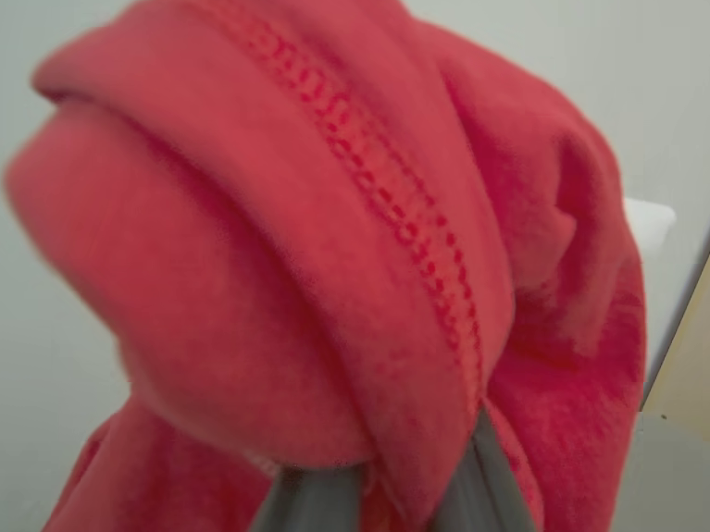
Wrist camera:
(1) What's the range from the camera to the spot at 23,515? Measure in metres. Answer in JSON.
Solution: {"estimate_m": 0.347}
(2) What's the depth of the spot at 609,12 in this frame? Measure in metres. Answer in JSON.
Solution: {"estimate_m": 0.439}
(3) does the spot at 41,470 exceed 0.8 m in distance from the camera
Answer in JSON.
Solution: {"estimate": false}
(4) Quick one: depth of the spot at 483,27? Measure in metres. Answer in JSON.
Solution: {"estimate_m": 0.380}
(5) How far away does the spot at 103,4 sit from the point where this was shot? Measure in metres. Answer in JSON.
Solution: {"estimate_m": 0.270}
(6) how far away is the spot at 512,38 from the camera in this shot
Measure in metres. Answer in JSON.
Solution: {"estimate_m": 0.396}
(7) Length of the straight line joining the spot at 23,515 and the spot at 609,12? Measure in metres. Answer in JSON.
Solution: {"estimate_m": 0.689}
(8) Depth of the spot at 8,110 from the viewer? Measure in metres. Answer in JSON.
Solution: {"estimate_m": 0.268}
